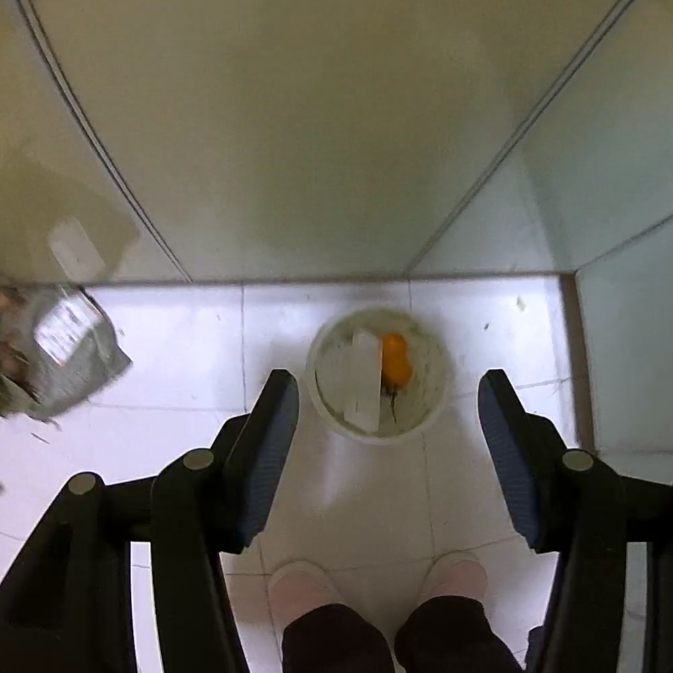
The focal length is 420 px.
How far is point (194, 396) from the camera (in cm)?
57.7
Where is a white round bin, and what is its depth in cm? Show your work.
Pixel: (435, 380)
Opposite edges: (307, 360), (448, 388)
Apparent span = sqrt((448 - 307)^2 + (388 - 360)^2) = 144 px
True span ≈ 18.6 cm
Depth = focal length * true span / apparent span = 420 * 18.6 / 144 = 54.3 cm
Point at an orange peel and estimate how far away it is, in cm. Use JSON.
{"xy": [396, 358], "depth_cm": 55.7}
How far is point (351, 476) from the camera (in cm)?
59.2
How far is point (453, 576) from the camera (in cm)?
53.7
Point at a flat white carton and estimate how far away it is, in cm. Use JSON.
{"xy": [360, 380], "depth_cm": 54.9}
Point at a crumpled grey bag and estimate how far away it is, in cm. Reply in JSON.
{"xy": [63, 344], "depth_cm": 49.3}
